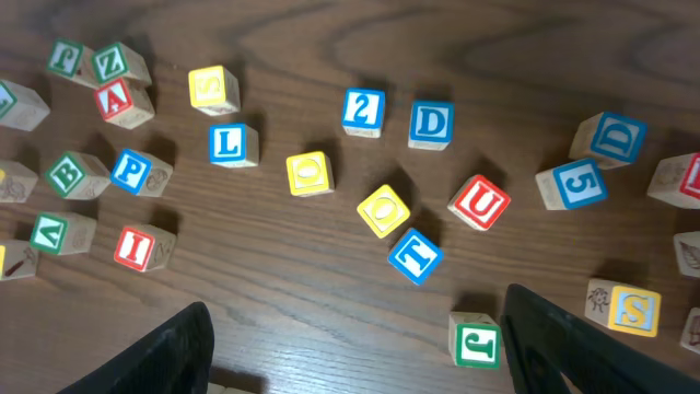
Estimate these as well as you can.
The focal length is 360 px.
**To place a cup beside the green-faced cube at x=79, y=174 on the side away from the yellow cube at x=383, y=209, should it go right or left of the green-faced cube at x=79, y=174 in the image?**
left

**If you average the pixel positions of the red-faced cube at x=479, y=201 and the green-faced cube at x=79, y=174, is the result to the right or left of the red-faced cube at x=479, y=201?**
left

